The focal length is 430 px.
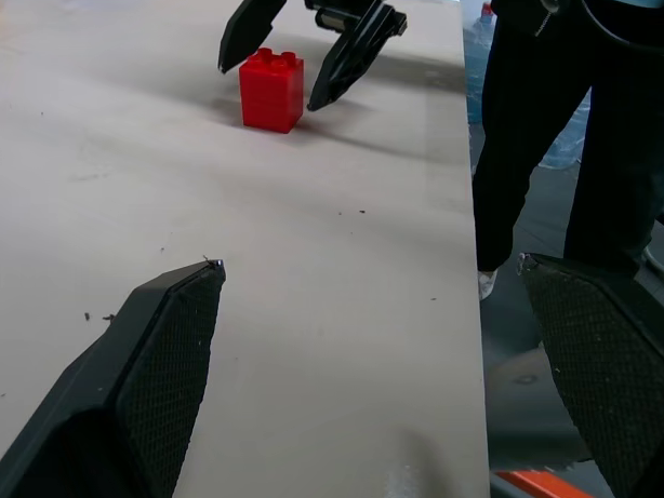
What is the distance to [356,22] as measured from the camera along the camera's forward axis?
0.253m

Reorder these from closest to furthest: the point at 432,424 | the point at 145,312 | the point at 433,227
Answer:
the point at 145,312, the point at 432,424, the point at 433,227

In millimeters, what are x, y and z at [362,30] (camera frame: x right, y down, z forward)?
(18, -131, 254)

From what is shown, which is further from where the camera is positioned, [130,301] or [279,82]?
[279,82]

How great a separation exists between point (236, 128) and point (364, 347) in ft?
0.540

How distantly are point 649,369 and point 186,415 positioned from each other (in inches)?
2.96

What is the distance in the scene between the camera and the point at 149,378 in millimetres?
63

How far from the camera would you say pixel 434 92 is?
33.4 cm

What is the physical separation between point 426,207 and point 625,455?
170 millimetres

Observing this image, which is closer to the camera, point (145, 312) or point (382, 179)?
point (145, 312)

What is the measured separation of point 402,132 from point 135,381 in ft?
0.835

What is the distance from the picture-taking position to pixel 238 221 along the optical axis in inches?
7.90

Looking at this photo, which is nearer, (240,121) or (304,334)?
(304,334)

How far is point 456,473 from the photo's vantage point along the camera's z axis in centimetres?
12.9

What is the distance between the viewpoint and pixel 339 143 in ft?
0.868

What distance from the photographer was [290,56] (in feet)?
0.784

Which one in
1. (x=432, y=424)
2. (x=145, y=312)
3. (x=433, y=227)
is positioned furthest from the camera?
(x=433, y=227)

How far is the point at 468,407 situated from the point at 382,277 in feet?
0.211

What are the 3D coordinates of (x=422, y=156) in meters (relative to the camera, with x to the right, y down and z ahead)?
(0.056, -0.058, 0.264)

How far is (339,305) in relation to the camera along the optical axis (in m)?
0.172

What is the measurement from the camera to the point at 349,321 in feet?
0.547

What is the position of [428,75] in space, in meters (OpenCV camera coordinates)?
(0.082, -0.147, 0.358)

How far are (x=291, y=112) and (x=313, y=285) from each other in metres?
0.121
